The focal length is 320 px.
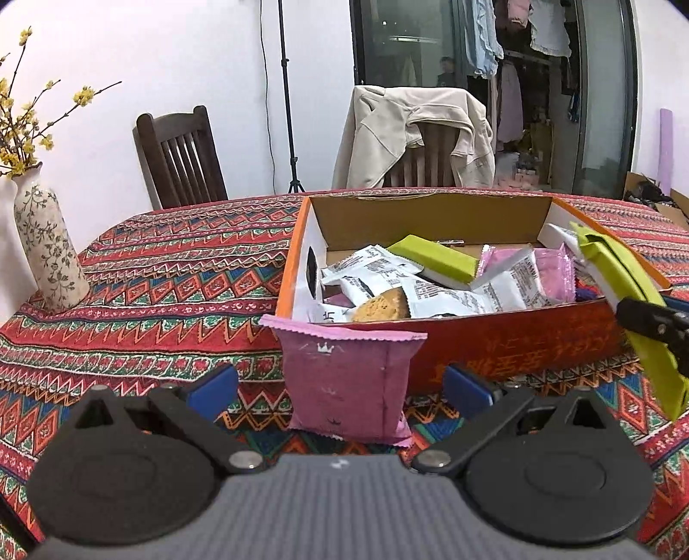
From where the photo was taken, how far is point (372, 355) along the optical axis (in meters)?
0.143

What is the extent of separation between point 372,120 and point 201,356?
1.020 m

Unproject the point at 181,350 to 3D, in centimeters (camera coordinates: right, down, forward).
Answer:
(-13.9, 5.5, 25.2)

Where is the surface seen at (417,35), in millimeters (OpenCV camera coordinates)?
(477, -1565, 1514)

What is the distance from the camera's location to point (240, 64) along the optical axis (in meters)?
1.191

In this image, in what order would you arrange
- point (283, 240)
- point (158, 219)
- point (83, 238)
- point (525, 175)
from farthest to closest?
point (525, 175) → point (158, 219) → point (83, 238) → point (283, 240)

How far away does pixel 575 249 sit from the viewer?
219 mm

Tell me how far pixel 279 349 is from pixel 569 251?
0.258 metres

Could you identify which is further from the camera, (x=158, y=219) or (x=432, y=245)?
(x=158, y=219)

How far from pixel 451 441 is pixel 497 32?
3.266 metres

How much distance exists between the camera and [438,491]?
4.9cm

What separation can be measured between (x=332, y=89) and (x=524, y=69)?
2561 millimetres

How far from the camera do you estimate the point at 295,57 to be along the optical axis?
140.1 cm

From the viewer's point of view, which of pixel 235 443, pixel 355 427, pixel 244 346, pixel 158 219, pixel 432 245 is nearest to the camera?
pixel 235 443

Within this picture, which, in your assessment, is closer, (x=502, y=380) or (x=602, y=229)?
(x=502, y=380)

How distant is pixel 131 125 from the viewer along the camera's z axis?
0.590 metres

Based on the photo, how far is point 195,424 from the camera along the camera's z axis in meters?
0.071

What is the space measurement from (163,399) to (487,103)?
11.182 feet

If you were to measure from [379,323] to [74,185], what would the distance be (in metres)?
0.633

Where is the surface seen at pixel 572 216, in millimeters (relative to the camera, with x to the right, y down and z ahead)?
(286, -88, 317)

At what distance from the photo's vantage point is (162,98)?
697 millimetres

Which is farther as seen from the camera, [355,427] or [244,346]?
[244,346]

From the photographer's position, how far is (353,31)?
4.726 feet
